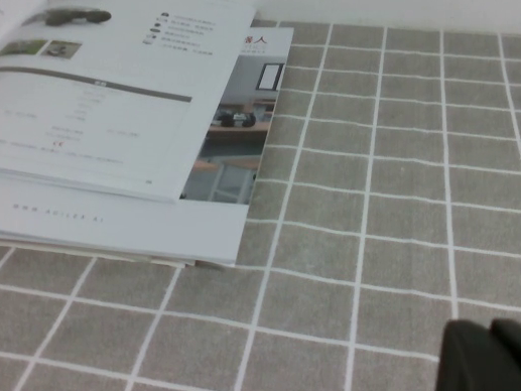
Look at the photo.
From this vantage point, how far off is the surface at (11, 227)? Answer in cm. ~34.2cm.
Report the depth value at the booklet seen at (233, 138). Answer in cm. ~41.7cm.
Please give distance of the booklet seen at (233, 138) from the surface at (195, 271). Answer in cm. ~11.7cm.
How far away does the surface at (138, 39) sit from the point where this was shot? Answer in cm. ~50.7cm.
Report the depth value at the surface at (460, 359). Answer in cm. ~10.5cm.
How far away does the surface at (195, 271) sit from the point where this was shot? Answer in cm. ~33.4cm.
